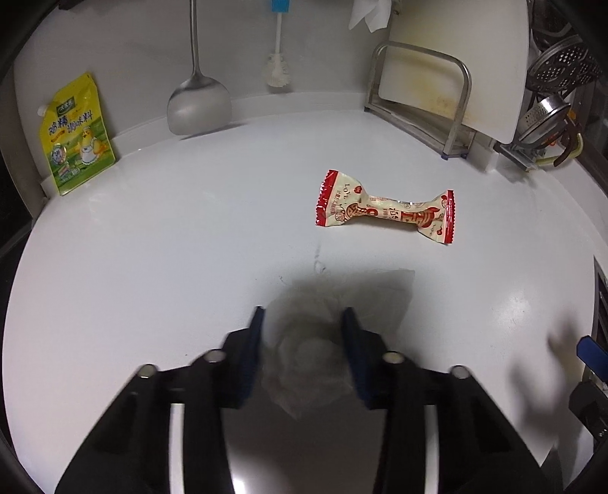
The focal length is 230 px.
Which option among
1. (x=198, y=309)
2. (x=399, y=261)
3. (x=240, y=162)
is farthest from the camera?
(x=240, y=162)

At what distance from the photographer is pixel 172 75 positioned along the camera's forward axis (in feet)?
0.756

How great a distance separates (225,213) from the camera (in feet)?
0.617

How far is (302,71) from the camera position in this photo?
319 mm

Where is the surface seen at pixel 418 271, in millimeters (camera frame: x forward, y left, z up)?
(160, -86, -13)

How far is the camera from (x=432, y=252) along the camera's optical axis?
0.173 metres

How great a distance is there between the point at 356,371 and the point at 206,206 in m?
0.180

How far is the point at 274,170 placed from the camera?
0.768 ft

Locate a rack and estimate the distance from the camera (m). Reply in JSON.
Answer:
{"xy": [437, 95], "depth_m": 0.258}

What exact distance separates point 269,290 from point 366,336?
7.2 centimetres

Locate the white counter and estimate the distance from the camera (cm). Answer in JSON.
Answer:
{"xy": [190, 243], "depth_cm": 16.6}

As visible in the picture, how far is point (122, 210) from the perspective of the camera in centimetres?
19.0

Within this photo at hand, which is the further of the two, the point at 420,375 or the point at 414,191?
the point at 414,191

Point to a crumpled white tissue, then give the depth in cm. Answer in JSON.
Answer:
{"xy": [327, 338], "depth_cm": 12.7}

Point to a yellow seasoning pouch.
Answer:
(76, 133)

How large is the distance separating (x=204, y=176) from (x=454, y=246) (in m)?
0.260

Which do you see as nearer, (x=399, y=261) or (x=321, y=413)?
(x=321, y=413)

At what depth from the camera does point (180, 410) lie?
9.2 cm

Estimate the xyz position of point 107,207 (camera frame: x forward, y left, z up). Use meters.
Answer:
(0.194, 0.228, 0.054)

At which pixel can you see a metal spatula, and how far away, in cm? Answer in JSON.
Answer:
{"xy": [198, 103], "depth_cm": 23.9}

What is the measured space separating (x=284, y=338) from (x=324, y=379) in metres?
0.033

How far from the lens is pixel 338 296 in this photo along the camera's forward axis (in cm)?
14.5

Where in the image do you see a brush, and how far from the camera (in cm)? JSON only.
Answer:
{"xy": [277, 72], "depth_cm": 29.5}
